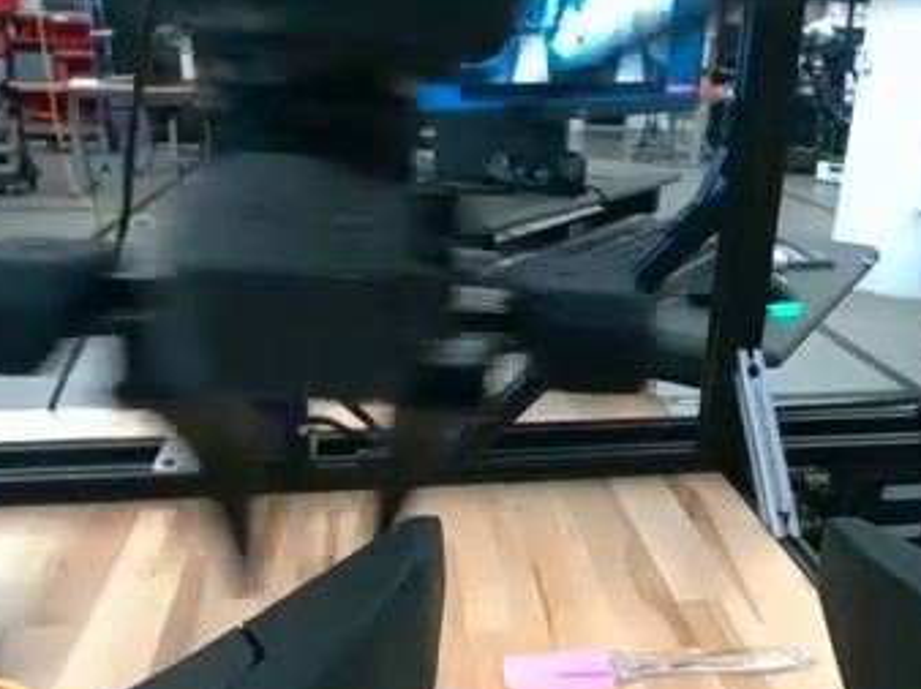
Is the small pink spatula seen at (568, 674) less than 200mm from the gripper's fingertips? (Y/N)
N

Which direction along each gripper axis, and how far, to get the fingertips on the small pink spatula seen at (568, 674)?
5mm left; 251mm down; 307mm forward

